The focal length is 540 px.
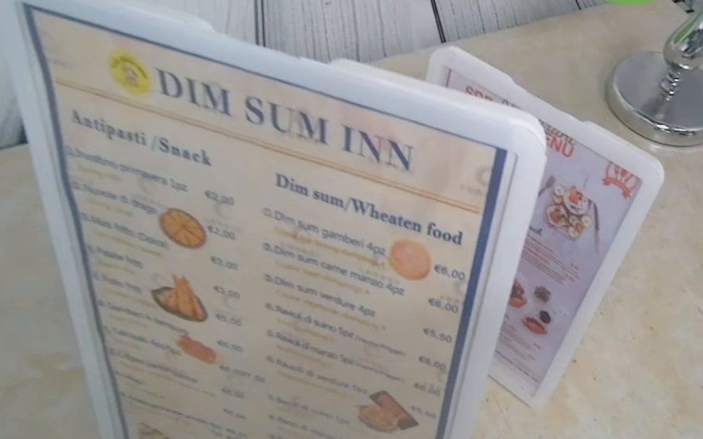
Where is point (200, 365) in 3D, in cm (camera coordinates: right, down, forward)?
(-7.3, 7.0, 31.6)

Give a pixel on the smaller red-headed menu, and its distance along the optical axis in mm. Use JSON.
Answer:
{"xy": [560, 256], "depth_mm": 326}

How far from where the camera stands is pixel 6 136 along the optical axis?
1.914 feet

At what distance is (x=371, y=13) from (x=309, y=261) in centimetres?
45.1

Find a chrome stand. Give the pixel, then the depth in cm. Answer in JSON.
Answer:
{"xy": [669, 98], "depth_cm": 55.5}

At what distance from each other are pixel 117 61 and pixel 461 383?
0.191 m

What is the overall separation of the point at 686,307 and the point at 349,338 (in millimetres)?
348

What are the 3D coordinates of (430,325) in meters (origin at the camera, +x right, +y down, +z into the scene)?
(0.036, 0.043, 0.238)

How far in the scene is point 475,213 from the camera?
201 millimetres

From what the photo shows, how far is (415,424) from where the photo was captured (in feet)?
0.907

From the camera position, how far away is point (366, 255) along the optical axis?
23.3cm

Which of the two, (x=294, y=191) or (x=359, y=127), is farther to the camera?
(x=294, y=191)

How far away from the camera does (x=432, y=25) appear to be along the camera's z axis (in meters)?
0.657

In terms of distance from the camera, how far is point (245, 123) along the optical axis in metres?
0.222

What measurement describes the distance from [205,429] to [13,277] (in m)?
0.234

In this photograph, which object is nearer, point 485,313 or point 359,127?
point 359,127

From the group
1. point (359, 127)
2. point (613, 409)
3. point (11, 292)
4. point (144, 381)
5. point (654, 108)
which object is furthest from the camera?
point (654, 108)

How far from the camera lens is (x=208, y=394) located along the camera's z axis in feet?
1.076

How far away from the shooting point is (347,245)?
23.4 cm
